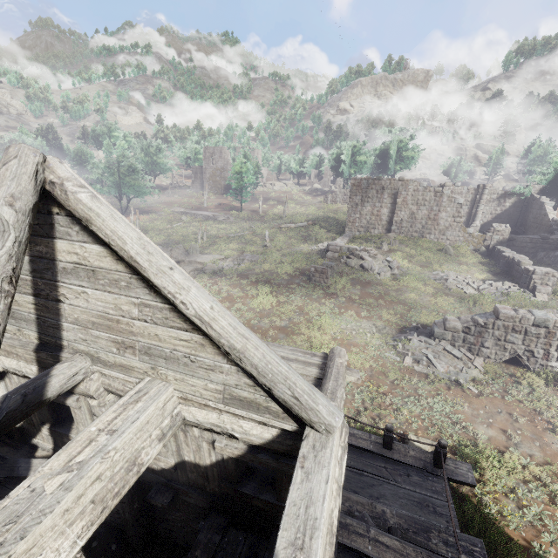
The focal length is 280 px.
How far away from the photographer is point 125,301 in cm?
407

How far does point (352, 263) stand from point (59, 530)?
20.9 metres

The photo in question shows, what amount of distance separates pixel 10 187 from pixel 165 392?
10.4ft

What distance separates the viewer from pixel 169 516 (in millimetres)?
6320

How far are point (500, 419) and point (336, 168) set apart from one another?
56.9 meters

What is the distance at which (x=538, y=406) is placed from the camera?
10305mm

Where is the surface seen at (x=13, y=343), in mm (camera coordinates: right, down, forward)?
(-4788, 1156, 5031)

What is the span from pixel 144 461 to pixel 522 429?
11.9 metres

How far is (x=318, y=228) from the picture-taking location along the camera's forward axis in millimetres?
35812

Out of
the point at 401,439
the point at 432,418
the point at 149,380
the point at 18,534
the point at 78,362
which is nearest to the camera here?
the point at 18,534

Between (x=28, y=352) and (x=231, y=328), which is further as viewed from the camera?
(x=28, y=352)

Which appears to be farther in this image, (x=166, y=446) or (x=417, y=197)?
(x=417, y=197)

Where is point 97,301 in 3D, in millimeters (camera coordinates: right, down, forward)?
(-2772, 339, 4254)

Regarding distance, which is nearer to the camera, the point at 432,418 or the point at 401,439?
the point at 401,439

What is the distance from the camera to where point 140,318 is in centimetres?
407

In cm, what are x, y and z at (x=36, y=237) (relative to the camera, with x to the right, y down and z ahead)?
(-373, -64, 429)

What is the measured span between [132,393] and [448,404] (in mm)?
11196

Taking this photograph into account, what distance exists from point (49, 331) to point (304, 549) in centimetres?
508

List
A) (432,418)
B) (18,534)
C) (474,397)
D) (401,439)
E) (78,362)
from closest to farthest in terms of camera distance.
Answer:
(18,534) < (78,362) < (401,439) < (432,418) < (474,397)

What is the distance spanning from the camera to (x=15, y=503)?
2617 millimetres

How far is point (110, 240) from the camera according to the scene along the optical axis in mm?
3592

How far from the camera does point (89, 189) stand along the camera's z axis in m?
3.74

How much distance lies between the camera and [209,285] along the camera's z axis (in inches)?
707
